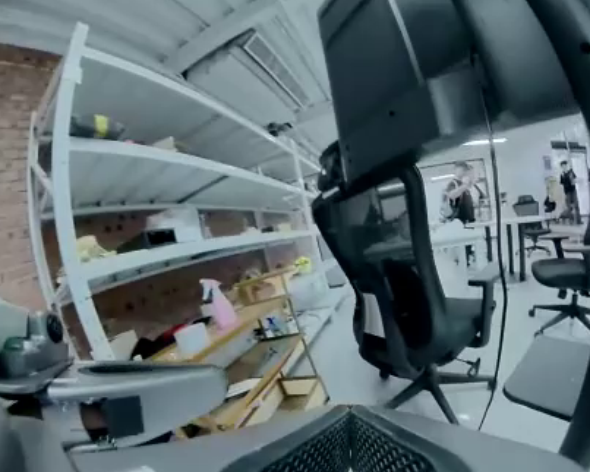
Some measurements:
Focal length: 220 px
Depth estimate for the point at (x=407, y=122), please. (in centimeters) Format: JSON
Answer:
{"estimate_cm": 33.4}
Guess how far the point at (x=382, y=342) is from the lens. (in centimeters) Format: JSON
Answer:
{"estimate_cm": 64.2}
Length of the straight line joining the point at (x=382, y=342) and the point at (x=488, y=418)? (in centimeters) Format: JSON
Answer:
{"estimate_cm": 62.5}
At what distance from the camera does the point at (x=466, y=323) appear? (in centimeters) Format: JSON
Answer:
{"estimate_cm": 54.0}
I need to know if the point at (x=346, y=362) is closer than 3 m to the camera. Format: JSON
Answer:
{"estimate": true}
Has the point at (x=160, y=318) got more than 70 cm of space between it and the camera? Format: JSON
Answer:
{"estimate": true}
